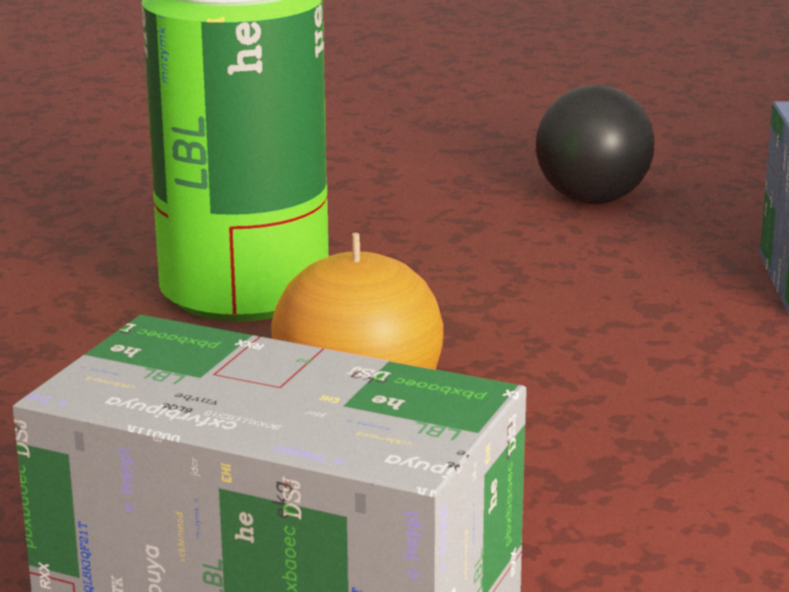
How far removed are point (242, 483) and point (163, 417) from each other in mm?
32

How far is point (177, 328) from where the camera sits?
52.9 centimetres

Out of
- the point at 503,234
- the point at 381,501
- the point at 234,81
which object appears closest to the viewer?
the point at 381,501

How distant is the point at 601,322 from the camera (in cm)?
71.6

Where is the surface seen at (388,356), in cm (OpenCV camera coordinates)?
(-0.2, 2.1, 60.9)

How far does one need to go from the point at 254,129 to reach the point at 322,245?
67 millimetres

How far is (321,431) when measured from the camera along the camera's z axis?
1.535 ft

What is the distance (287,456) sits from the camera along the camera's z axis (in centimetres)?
45.5

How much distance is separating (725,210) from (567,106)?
0.302 feet

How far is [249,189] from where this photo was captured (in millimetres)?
690

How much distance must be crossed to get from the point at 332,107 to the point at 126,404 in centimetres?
52.6

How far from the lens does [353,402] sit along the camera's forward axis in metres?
0.483

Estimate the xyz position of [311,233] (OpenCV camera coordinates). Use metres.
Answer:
(-0.034, -0.026, 0.714)

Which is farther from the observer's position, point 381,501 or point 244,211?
point 244,211

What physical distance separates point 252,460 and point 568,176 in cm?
39.4

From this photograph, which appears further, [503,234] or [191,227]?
[503,234]

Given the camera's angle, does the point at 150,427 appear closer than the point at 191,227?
Yes

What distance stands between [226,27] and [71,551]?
243 millimetres

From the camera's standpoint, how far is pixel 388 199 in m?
0.851

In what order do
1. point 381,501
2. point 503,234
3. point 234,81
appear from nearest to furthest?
point 381,501 → point 234,81 → point 503,234

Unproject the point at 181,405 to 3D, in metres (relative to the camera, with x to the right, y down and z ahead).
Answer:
(-0.059, 0.030, 0.482)

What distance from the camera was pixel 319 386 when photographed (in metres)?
0.492

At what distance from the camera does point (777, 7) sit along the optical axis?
1194mm
